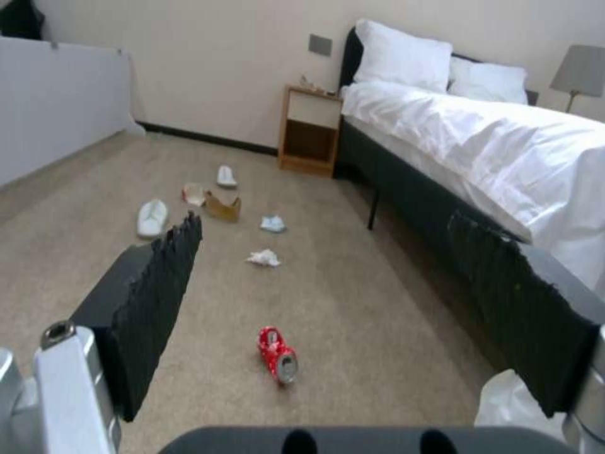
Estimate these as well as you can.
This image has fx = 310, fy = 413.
Operator: How far away does the point at column 280, row 178 sit from the point where this was shot?
Robot: Around 6.7 ft.
Operator: The point at column 383, row 139 to the point at column 341, row 207, how far?
Robot: approx 1.4 ft
Operator: Now find how far the point at column 331, row 171 is from the point at column 305, row 26.
Robot: Around 2.8 ft, point to point.
Operator: When you look at this picture and think about how far things are from the camera, which would you say is nearer, the point at column 307, row 359 or the point at column 331, row 171?
Robot: The point at column 307, row 359 sits closer.
Operator: need distance the point at column 280, row 178 to the point at column 307, row 359
Robot: Around 4.4 ft, point to point.
